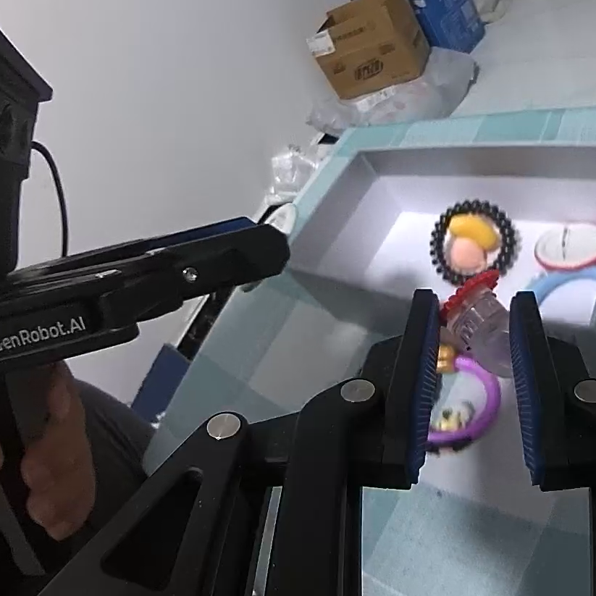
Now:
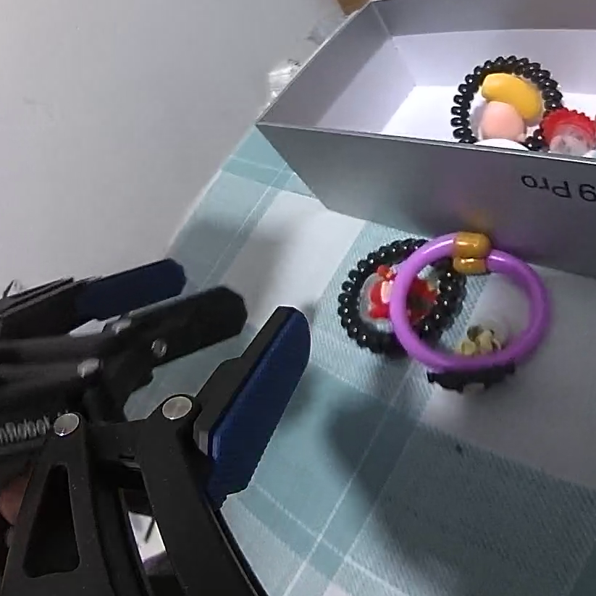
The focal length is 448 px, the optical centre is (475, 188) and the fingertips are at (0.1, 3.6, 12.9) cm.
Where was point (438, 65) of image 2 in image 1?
[419, 198]
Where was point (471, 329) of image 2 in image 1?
[444, 411]
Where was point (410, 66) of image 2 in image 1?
[397, 197]
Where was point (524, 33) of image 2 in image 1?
[483, 180]
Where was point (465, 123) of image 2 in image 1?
[440, 253]
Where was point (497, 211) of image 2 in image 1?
[461, 327]
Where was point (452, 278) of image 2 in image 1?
[433, 377]
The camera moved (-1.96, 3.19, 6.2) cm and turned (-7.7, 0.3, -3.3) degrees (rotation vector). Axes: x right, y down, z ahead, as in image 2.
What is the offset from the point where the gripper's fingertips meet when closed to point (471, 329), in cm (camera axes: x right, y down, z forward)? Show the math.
In image 1: (444, 411)
Lens distortion: too large to triangulate
Depth ~ 14.7 cm
Right of the camera ~ -0.1 cm
Down from the camera ~ 4.8 cm
From the fingertips = (right, down, depth) - fingertips = (-0.1, 4.8, 14.7) - (0.1, 3.6, 12.9) = (-0.2, 1.2, 1.8) cm
Would closing now pinch that exact spot? maybe
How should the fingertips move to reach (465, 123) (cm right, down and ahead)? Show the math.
In image 1: (440, 253)
Lens distortion: small
Without the rotation = (440, 253) rotated by (7.7, -0.3, 3.3) degrees = (436, 190)
Disparity in y = 190 - 123 = 67 px
Pixels from centre = 190 - 188 = 2 px
Depth = (focal length * move down - pixels from centre * move ahead) / disparity = (448 * 3.19 - 2 * 6.2) / 67 = (1429.12 - 12.4) / 67 = 1416.72 / 67 = 21.1 cm
Right of the camera = (x - centre x) * depth / focal length = (465 - 475) * 21.1 / 448 = -0.5 cm
Down from the camera = (y - centre y) * depth / focal length = (123 - 188) * 21.1 / 448 = -3.1 cm
From the fingertips = (right, down, depth) - fingertips = (-0.5, -3.1, 21.1) - (0.1, 3.6, 12.9) = (-0.6, -6.7, 8.2) cm
Would closing now pinch that exact spot? no
